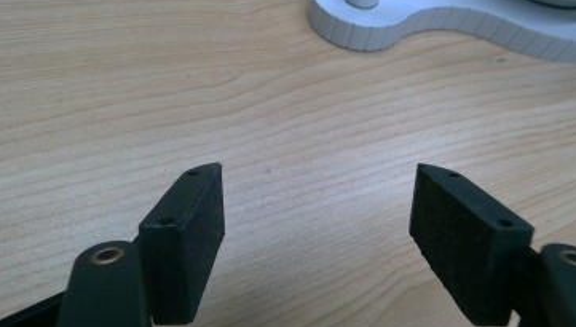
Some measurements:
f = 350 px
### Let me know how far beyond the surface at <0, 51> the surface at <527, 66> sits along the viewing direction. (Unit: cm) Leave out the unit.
4.2

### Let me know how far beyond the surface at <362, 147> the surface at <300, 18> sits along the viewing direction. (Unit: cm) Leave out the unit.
4.3

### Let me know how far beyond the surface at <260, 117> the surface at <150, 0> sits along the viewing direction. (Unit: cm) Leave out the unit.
3.3

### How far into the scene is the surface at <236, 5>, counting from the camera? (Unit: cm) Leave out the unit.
20.4

